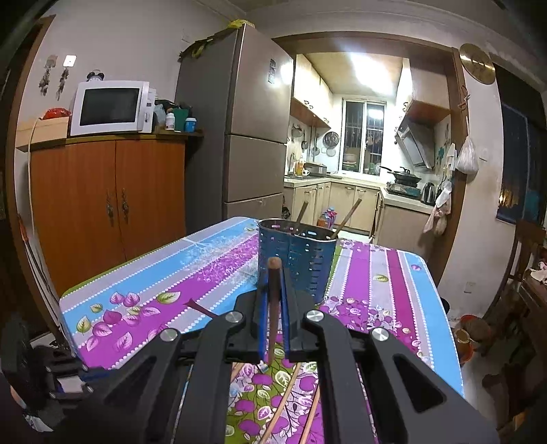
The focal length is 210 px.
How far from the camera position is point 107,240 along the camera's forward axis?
0.711 m

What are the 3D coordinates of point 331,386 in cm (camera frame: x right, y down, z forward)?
(1.4, 4.0, 4.0)

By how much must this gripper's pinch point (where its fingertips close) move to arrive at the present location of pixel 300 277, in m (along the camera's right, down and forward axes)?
(0.046, 0.058, 0.245)

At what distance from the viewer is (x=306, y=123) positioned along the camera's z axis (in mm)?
3087

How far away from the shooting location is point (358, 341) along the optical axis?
6.1 cm

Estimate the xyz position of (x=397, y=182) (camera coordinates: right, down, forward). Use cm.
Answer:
(135.2, -48.0, 198.8)

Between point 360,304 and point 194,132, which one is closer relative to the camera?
point 360,304

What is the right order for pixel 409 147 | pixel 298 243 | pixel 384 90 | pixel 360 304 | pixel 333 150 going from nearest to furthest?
pixel 298 243
pixel 360 304
pixel 409 147
pixel 384 90
pixel 333 150

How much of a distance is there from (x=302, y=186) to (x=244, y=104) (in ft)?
3.919

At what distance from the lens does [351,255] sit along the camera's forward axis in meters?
0.608

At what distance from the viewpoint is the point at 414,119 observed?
163.8cm

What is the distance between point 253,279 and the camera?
462 millimetres

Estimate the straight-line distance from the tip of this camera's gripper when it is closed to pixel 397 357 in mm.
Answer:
90

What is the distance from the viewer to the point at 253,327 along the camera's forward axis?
0.231ft

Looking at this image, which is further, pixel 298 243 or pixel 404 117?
pixel 404 117

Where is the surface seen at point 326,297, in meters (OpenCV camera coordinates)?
(0.108, 0.149, 0.410)

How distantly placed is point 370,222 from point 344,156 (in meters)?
1.274

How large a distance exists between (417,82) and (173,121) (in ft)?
5.943

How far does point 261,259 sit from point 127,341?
296 mm

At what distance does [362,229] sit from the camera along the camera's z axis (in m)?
3.075

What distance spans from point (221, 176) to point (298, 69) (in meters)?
1.746

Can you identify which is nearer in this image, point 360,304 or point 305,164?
point 360,304

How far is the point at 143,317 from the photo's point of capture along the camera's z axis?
295mm

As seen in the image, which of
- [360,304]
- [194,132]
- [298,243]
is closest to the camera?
[298,243]

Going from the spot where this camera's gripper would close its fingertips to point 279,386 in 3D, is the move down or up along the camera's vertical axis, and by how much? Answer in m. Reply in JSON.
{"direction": "down", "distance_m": 0.172}

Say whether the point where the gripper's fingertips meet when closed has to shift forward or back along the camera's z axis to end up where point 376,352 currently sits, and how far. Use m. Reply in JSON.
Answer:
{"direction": "back", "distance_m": 0.079}

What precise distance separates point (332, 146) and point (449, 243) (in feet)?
8.888
